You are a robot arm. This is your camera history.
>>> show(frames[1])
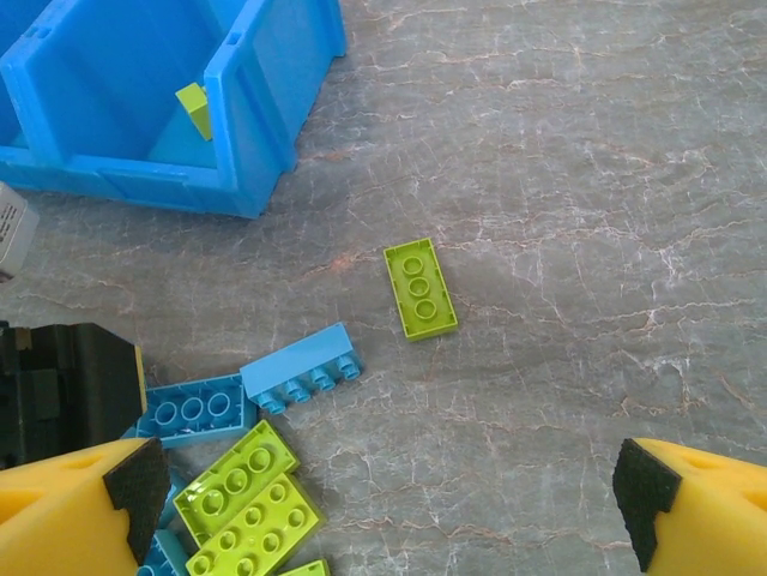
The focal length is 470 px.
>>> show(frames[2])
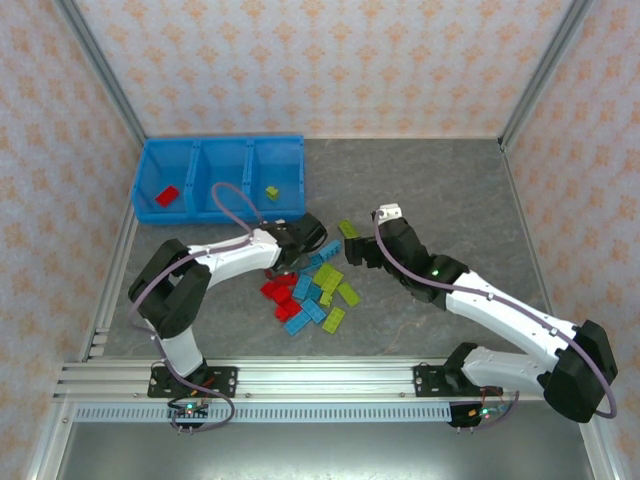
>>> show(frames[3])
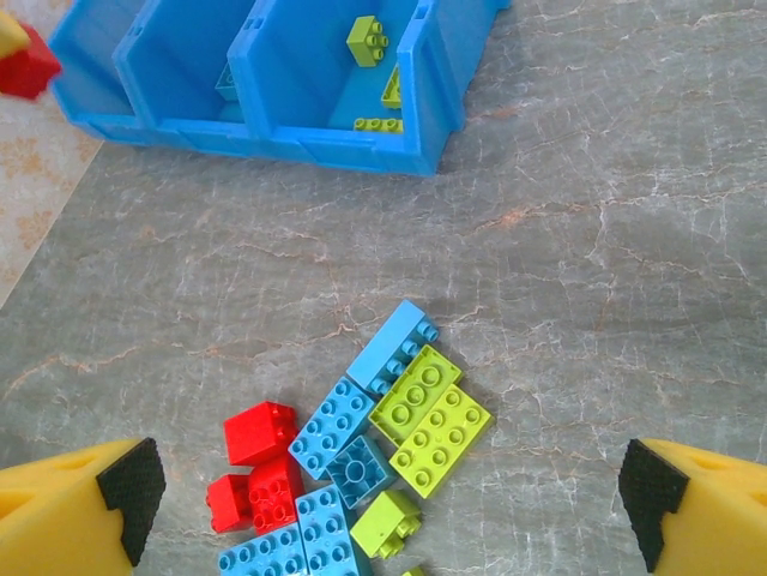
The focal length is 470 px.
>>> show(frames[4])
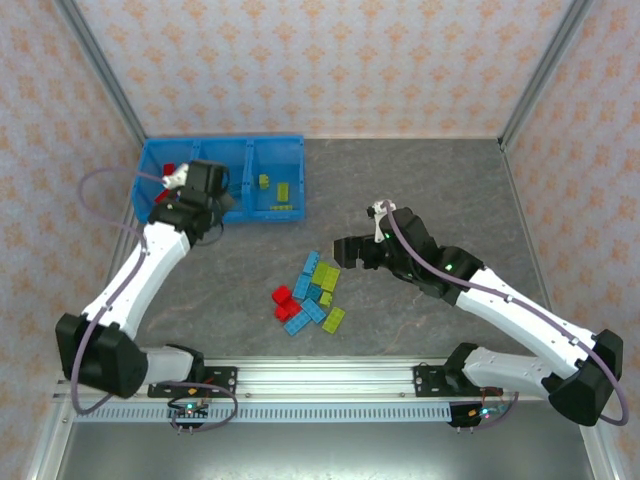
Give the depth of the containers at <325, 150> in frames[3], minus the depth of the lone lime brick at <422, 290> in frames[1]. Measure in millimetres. 82 mm
